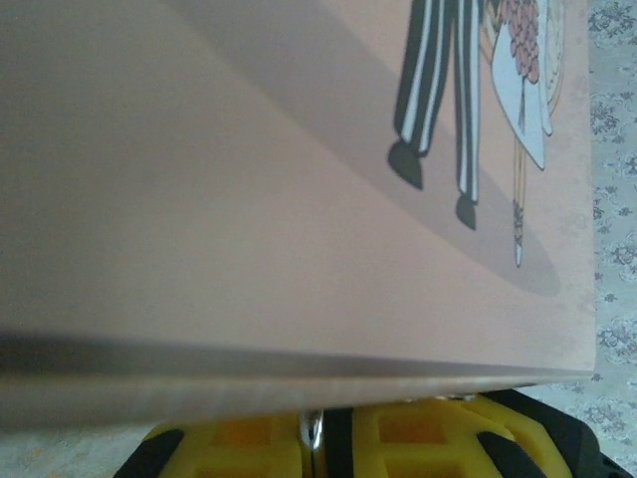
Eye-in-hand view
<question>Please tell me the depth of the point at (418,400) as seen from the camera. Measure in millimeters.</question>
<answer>It's about 70 millimeters away.</answer>
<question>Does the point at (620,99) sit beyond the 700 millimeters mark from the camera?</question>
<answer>No.</answer>
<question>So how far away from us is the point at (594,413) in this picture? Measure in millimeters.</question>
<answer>It's 527 millimeters away.</answer>
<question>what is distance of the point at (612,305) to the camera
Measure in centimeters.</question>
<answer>Roughly 51.1 centimeters.</answer>
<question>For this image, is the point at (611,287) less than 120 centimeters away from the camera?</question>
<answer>Yes.</answer>
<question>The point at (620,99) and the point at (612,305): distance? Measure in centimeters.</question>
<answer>I'd say 26.3 centimeters.</answer>
